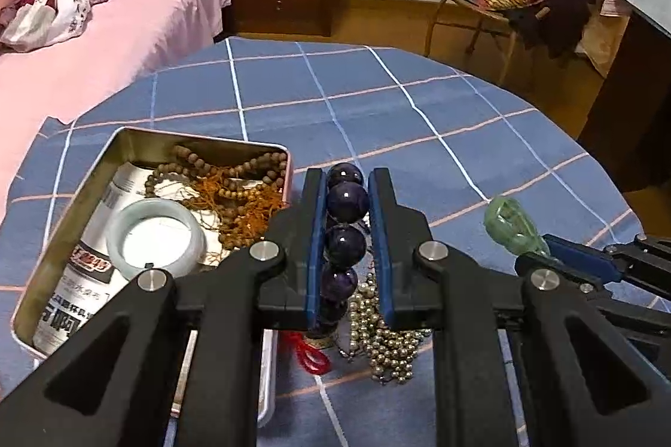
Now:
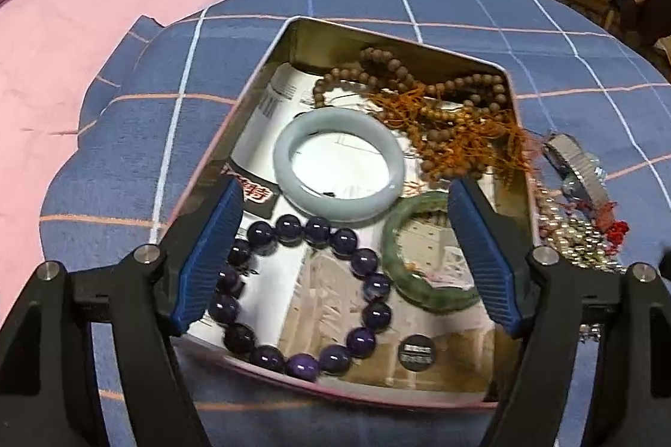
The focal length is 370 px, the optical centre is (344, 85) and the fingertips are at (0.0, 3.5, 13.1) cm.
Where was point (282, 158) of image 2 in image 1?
[110, 239]
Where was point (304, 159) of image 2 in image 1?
[134, 238]
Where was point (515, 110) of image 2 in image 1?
[287, 185]
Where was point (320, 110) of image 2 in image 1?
[144, 200]
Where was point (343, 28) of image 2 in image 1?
[156, 133]
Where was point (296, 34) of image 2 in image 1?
[126, 140]
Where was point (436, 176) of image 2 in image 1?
[227, 246]
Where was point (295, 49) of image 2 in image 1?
[128, 152]
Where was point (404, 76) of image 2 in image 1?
[202, 166]
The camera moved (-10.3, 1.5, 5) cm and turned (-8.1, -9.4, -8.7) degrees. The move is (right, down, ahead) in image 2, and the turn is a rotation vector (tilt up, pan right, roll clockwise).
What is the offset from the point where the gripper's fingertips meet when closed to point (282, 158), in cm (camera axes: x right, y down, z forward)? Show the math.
In image 1: (110, 239)
Lens distortion: too large to triangulate
Depth by eye ≈ 18.7 cm
Right of the camera = (x − centre x) × depth ÷ focal length = (282 − 344) × 18.7 ÷ 370 = -3.1 cm
Down from the camera = (y − centre y) × depth ÷ focal length = (158 − 85) × 18.7 ÷ 370 = 3.7 cm
Offset = (right, down, depth) − fingertips = (-3.1, 3.7, 18.7) − (0.0, 3.5, 13.1) = (-3.1, 0.2, 5.6) cm
Between the fingers? no
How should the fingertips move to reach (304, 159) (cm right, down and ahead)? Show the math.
In image 1: (134, 238)
Lens distortion: too large to triangulate
Depth by eye ≈ 20.4 cm
Right of the camera = (x − centre x) × depth ÷ focal length = (304 − 344) × 20.4 ÷ 370 = -2.2 cm
Down from the camera = (y − centre y) × depth ÷ focal length = (159 − 85) × 20.4 ÷ 370 = 4.1 cm
Offset = (right, down, depth) − fingertips = (-2.2, 4.1, 20.4) − (0.0, 3.5, 13.1) = (-2.2, 0.6, 7.3) cm
Between the fingers? no
